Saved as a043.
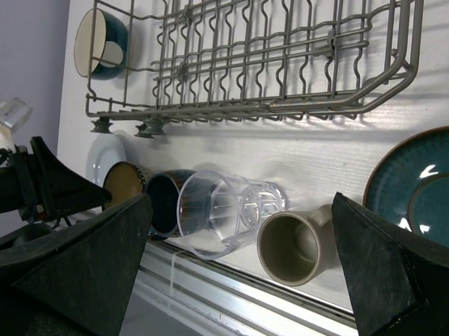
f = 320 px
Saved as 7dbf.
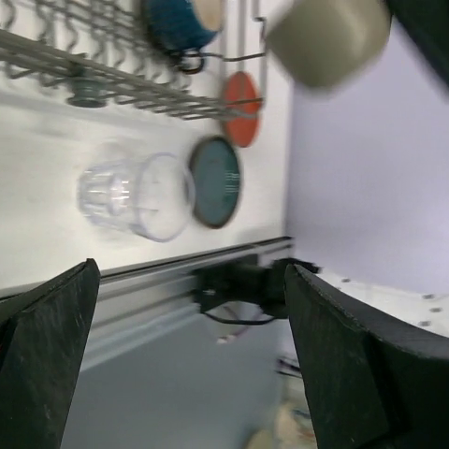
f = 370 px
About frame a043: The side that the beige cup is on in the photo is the right.
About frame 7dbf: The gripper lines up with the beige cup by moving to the right.
